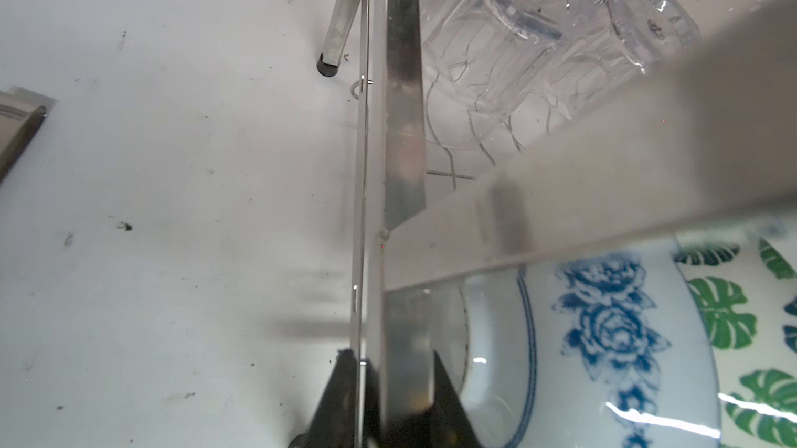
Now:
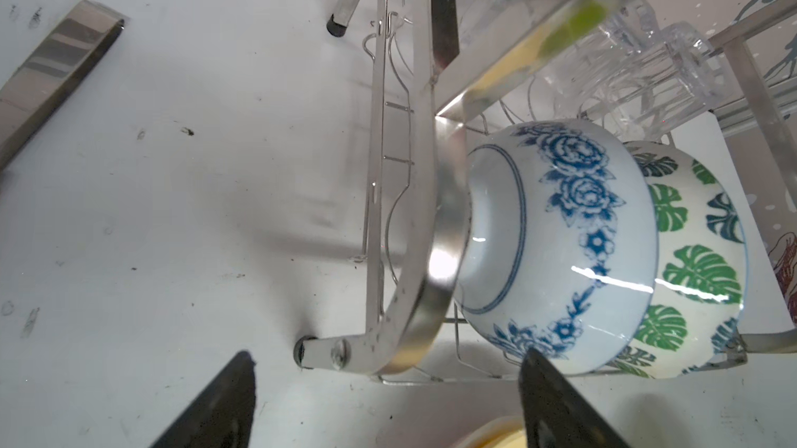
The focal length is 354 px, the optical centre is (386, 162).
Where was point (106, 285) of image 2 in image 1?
[26, 434]
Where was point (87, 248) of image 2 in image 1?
[3, 391]
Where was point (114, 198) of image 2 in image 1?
[36, 323]
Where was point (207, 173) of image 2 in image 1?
[149, 273]
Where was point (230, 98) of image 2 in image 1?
[177, 176]
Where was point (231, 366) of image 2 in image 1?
on the gripper
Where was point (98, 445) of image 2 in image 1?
out of view
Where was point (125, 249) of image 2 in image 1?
[49, 385]
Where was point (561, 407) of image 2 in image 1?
on the gripper
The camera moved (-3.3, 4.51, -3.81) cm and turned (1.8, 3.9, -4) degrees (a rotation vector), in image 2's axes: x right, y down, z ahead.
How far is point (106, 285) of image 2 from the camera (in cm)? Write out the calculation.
Match in image 1: (26, 434)
Lens distortion: small, but non-square pixels can throw off triangulation
Depth by eye: about 17.5 cm
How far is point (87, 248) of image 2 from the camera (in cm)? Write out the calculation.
Match in image 1: (3, 391)
Lens distortion: small, but non-square pixels can throw off triangulation
Depth by eye: about 17.6 cm
